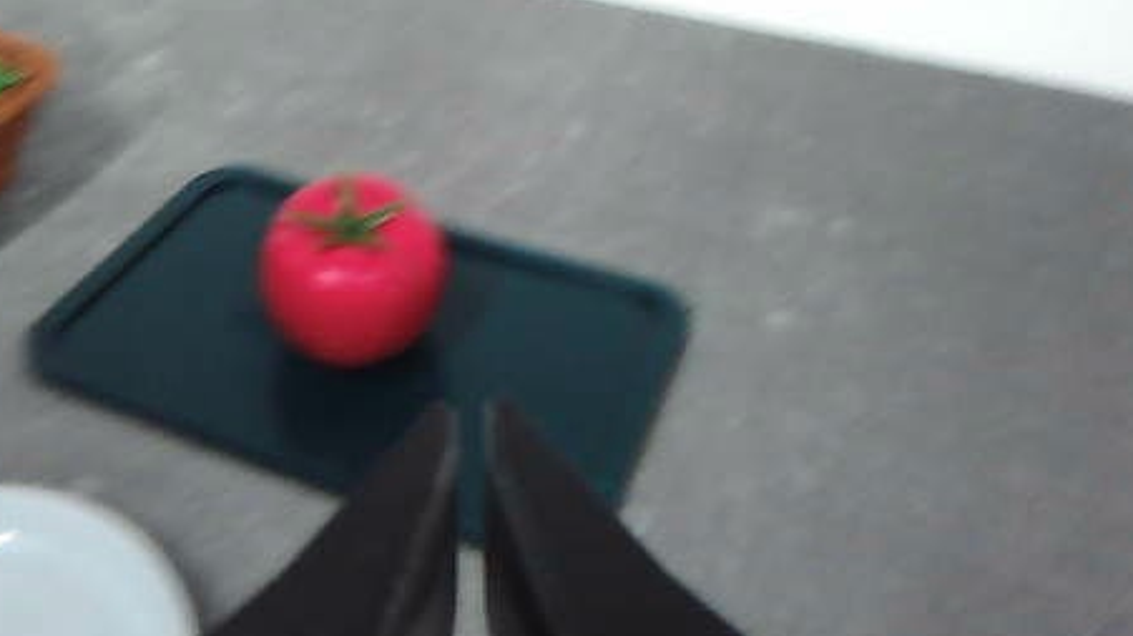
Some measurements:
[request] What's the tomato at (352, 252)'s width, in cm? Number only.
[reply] 7.6
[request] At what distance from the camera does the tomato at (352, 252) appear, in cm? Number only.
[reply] 45.9
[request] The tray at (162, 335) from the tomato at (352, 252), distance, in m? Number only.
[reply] 0.108
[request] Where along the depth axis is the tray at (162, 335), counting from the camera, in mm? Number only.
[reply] 505
